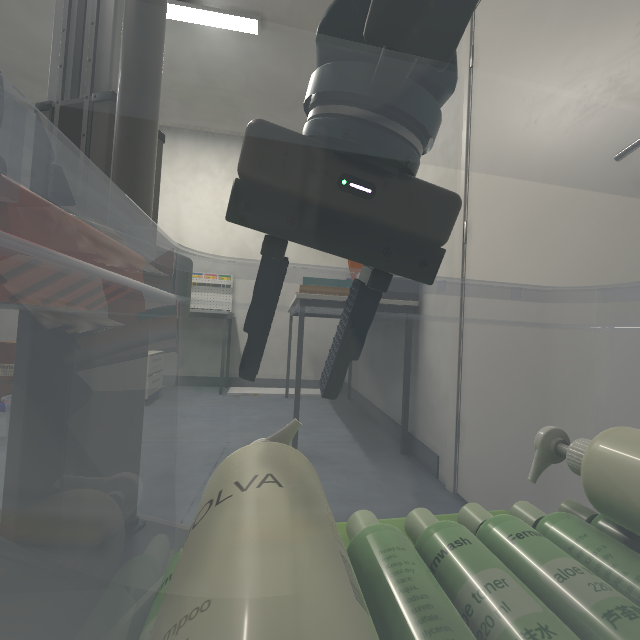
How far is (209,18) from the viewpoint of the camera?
1.933 meters
